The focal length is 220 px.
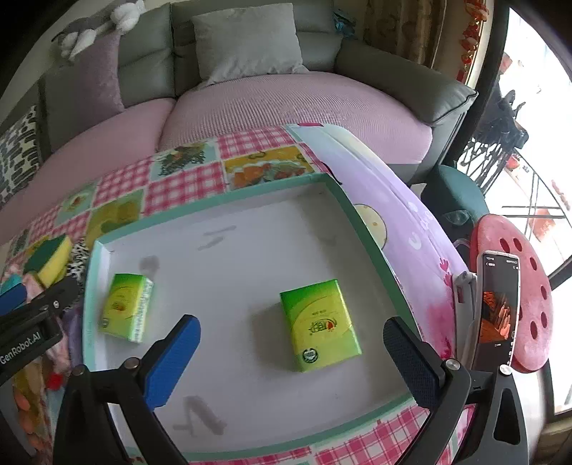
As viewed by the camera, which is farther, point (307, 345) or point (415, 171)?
point (415, 171)

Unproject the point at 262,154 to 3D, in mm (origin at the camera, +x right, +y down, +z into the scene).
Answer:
(-40, -146, 303)

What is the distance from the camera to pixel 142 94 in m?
0.549

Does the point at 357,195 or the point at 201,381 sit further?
the point at 357,195

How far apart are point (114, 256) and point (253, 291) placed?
7.24 inches

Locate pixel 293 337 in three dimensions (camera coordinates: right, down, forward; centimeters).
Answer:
(0.3, 6.0, 14.7)

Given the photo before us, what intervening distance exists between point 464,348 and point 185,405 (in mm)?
267

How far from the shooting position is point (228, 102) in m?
0.441

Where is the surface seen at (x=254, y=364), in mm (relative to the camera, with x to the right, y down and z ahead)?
(-28, 88, 156)

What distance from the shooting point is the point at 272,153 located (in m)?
0.302

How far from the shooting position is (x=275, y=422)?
13.2 centimetres

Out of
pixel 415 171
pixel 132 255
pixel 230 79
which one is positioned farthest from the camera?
pixel 415 171

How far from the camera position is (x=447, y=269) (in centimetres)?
21.3

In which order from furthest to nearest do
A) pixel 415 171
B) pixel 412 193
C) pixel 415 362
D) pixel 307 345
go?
pixel 415 171, pixel 412 193, pixel 307 345, pixel 415 362

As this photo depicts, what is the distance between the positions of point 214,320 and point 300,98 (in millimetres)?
528

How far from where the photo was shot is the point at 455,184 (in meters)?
0.625

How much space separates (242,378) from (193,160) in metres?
0.308

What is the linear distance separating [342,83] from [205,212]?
2.193 ft

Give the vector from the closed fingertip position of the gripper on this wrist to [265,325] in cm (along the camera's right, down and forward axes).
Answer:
(-2.1, 2.3, 4.4)

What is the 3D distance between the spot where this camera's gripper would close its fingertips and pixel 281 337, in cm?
5.1

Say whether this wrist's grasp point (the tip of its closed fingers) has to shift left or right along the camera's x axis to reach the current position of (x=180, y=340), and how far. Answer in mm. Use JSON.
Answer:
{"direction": "left", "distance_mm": 48}

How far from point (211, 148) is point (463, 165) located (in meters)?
1.701

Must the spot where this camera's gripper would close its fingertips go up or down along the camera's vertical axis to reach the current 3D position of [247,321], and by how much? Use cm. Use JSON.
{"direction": "down", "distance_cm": 2.1}

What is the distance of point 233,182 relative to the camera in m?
0.270

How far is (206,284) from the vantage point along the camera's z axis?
0.191 m

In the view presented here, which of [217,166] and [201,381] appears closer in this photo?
[201,381]

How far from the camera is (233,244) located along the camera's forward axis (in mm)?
214
